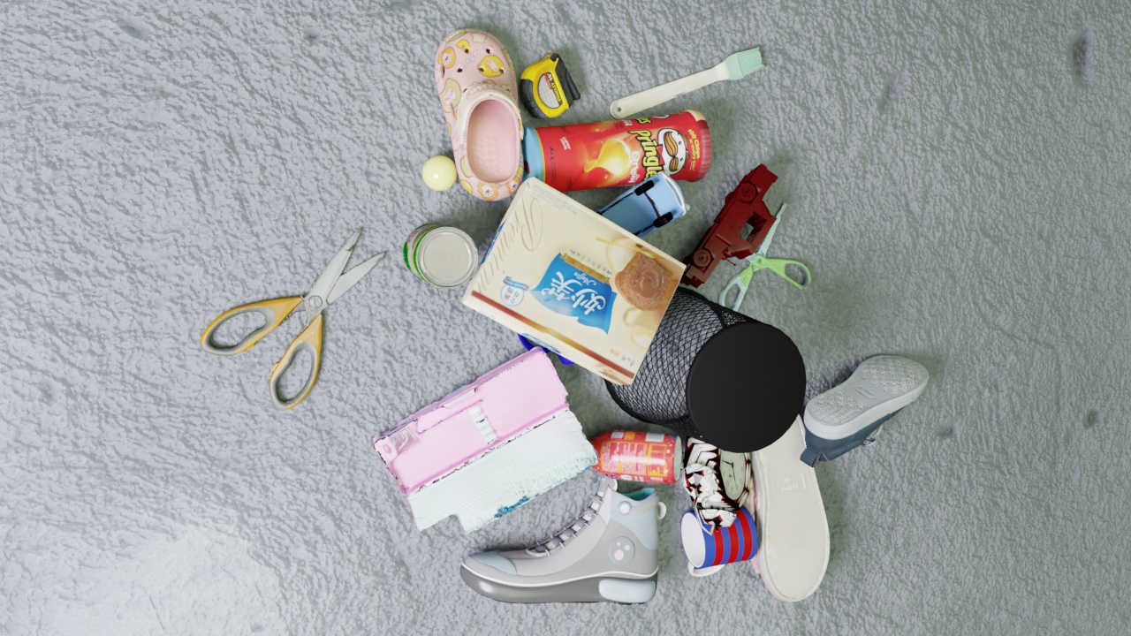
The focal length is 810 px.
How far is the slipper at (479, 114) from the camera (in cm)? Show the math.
Edge pixels: (467, 29), (495, 201)
Actual span across the view: about 19.5 cm
Span in pixels = sqrt((495 - 467)^2 + (201 - 29)^2) = 174 px
Distance = focal length * actual span / span in pixels = 810 * 19.5 / 174 = 90.8 cm
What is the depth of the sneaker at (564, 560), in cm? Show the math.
Edge pixels: (461, 562), (658, 564)
Actual span across the view: about 24.7 cm
Span in pixels = sqrt((658 - 461)^2 + (564 - 562)^2) = 197 px
Distance = focal length * actual span / span in pixels = 810 * 24.7 / 197 = 101.6 cm
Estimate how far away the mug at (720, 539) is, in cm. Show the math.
Edge pixels: (681, 541), (759, 541)
Actual span across the view: about 10.5 cm
Span in pixels = 759 - 681 = 78 px
Distance = focal length * actual span / span in pixels = 810 * 10.5 / 78 = 109.0 cm
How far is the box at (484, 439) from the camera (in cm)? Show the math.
Edge pixels: (399, 487), (568, 394)
Actual span across the view: about 22.9 cm
Span in pixels = sqrt((568 - 399)^2 + (487 - 394)^2) = 193 px
Distance = focal length * actual span / span in pixels = 810 * 22.9 / 193 = 96.1 cm
